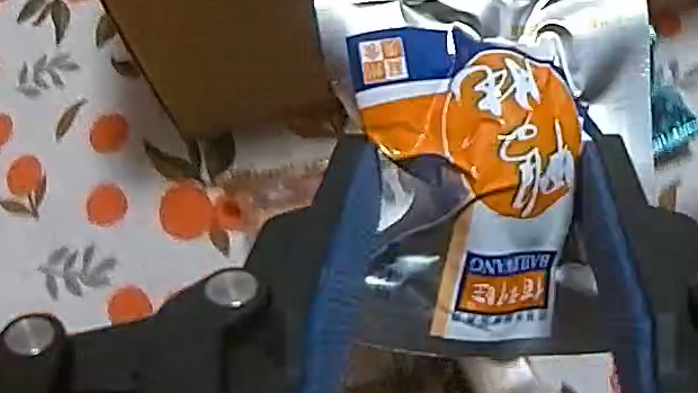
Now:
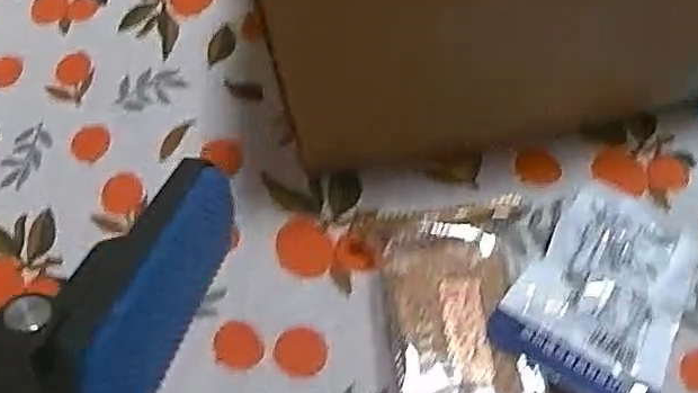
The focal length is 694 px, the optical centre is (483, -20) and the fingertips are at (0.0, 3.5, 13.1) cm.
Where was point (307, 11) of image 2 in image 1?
out of view
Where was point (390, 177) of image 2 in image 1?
[260, 135]
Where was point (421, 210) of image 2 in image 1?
[290, 164]
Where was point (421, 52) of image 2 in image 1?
[252, 8]
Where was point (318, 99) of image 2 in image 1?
[168, 65]
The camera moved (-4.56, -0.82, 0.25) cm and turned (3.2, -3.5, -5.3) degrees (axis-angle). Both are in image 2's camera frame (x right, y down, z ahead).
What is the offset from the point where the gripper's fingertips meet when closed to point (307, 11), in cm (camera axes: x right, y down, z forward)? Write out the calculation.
Same point in image 1: out of view, so can't triangulate
Estimated depth ≈ 20.3 cm
Right of the camera ≈ -5.3 cm
Down from the camera ≈ 1.0 cm
From the fingertips = (right, down, depth) - fingertips = (-5.3, 1.0, 20.3) - (0.0, 3.5, 13.1) = (-5.3, -2.5, 7.2) cm
Between the fingers? no
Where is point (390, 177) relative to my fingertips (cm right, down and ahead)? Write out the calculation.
Same point in image 1: (260, 135)
Lens distortion: too large to triangulate
Estimated depth ≈ 28.5 cm
Right of the camera ≈ -4.0 cm
Down from the camera ≈ 8.4 cm
From the fingertips = (right, down, depth) - fingertips = (-4.0, 8.4, 28.5) - (0.0, 3.5, 13.1) = (-4.0, 4.9, 15.4) cm
Between the fingers? no
